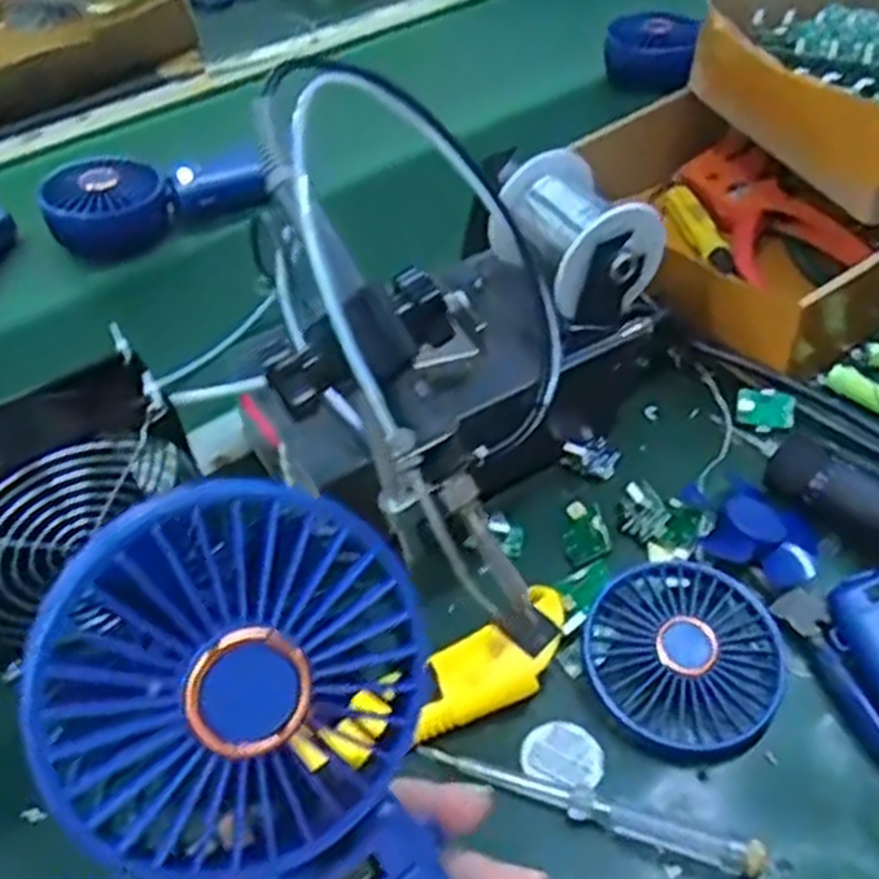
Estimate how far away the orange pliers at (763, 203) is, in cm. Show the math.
Opposite edges: (713, 145), (851, 267)
Physical size parallel to the image plane ≈ 12.4 cm
Apparent size = √((851 − 713)² + (267 − 145)²) = 184 px
Focal length ≈ 930 px
Depth = focal length × physical size ÷ apparent size = 930 × 12.4 ÷ 184 = 62.7 cm
